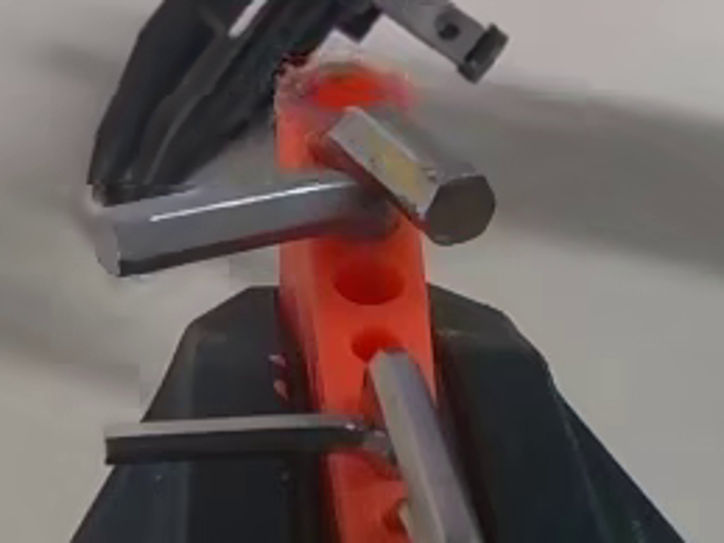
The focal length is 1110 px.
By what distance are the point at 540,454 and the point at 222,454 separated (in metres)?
0.020

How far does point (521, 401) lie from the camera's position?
3.02 inches

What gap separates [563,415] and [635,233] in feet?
0.773

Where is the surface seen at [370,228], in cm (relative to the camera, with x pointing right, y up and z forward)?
(0.0, 0.3, 8.2)

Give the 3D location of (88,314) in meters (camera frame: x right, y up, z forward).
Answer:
(-0.061, -0.010, 0.243)

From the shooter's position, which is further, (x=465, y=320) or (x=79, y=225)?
(x=79, y=225)

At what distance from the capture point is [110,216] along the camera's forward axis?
7.5cm

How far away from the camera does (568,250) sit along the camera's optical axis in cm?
29.1

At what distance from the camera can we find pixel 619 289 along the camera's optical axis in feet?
0.932

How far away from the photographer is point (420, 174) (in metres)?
0.077

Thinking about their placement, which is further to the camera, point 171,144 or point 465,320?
point 171,144

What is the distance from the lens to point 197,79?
0.859ft

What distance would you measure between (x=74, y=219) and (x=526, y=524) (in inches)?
8.38

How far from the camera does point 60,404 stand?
8.82 inches

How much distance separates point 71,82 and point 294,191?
0.242m

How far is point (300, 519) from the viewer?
0.067 m

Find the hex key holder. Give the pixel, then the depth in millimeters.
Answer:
(348, 401), 74 millimeters
